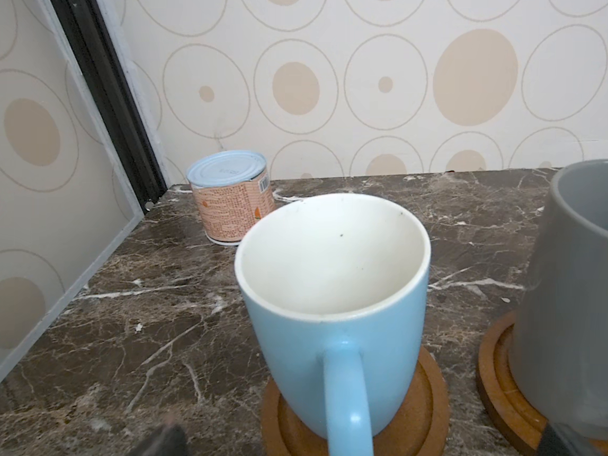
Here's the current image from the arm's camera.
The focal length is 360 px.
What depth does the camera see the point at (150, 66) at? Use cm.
47.4 cm

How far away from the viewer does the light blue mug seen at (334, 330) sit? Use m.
0.121 m

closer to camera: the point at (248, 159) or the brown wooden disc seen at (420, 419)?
the brown wooden disc seen at (420, 419)

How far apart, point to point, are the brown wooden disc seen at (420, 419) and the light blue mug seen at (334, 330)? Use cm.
10.9 cm

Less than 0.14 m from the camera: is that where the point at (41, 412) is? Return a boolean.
false

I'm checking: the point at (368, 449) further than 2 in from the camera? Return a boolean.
true

